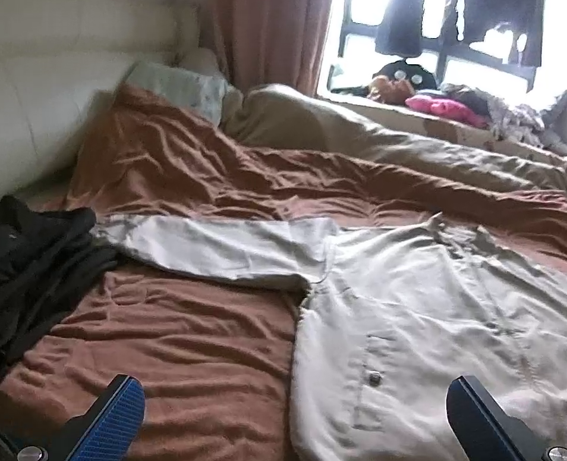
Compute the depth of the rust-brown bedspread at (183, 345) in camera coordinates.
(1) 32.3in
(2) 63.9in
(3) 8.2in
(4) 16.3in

(4)

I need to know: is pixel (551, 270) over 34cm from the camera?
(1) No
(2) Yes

(2)

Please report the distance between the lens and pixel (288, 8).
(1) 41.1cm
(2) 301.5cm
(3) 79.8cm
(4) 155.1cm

(4)

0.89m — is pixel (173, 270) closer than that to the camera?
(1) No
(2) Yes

(2)

